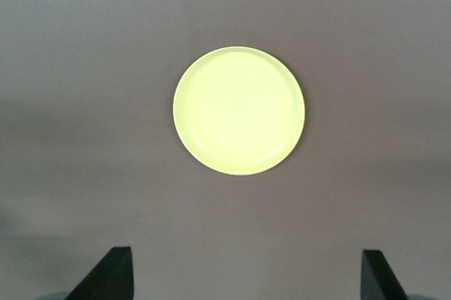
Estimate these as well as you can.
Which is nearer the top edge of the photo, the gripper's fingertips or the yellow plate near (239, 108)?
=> The yellow plate near (239, 108) is closer to the top edge than the gripper's fingertips.
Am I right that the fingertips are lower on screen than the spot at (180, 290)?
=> No.
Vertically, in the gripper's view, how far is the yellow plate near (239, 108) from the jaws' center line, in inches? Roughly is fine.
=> Up: 1 inch.
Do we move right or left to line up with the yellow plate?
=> Left.
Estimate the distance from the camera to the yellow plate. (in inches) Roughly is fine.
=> 22 inches.
